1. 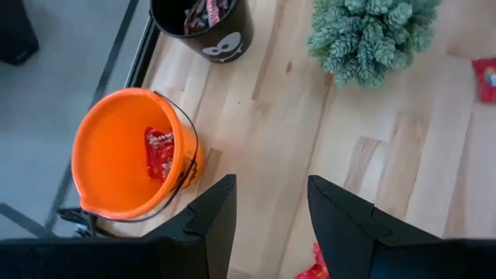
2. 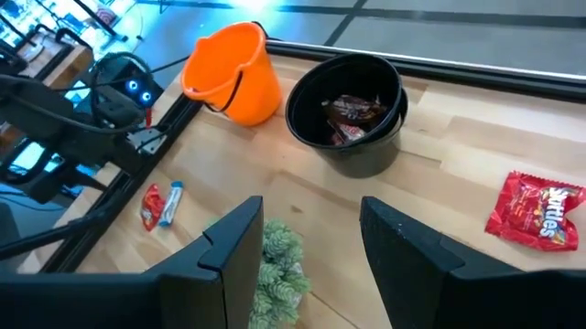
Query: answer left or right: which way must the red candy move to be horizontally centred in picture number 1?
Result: right
